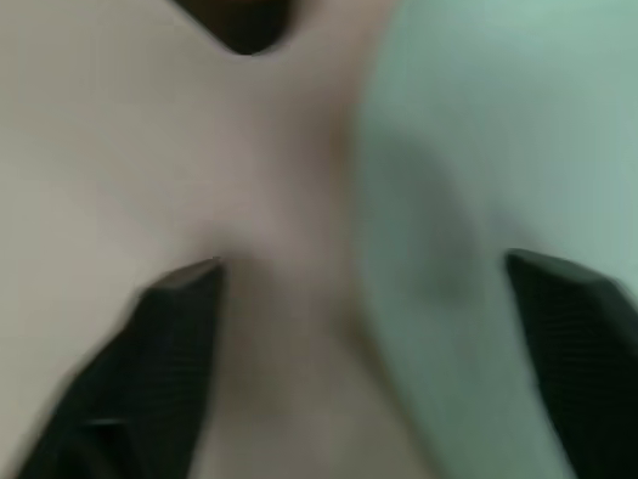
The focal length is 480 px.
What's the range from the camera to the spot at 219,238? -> It's roughly 11.0 centimetres from the lens.
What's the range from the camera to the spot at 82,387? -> It's roughly 6.5 centimetres from the lens.
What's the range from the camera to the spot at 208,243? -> It's roughly 10.9 centimetres from the lens.
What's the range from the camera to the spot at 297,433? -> It's roughly 9.7 centimetres from the lens.
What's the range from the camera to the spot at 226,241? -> It's roughly 11.0 centimetres from the lens.
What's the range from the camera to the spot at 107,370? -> It's roughly 6.7 centimetres from the lens.
